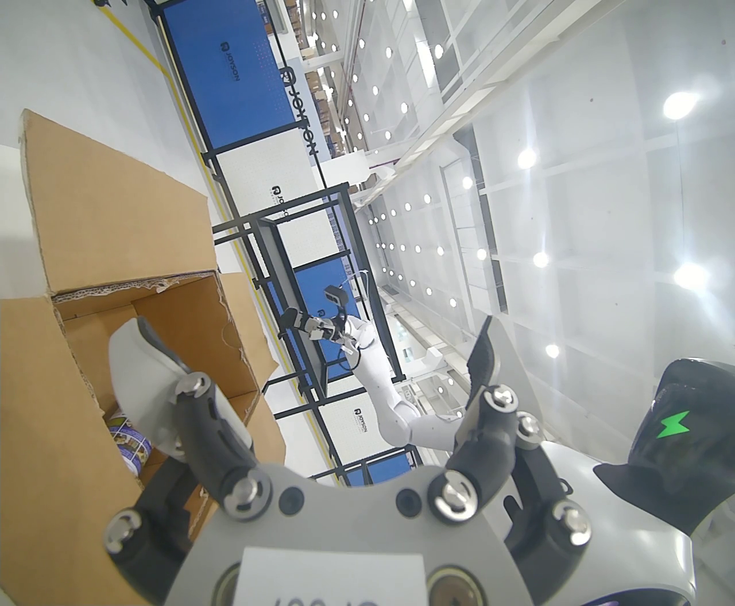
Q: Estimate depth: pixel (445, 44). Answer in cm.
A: 410 cm.
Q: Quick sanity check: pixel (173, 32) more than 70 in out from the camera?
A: Yes.
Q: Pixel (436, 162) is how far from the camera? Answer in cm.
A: 558 cm.
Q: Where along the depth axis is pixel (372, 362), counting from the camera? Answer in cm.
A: 79 cm.
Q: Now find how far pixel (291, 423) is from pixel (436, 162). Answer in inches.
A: 219 in.
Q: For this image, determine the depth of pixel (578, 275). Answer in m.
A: 4.06 m.
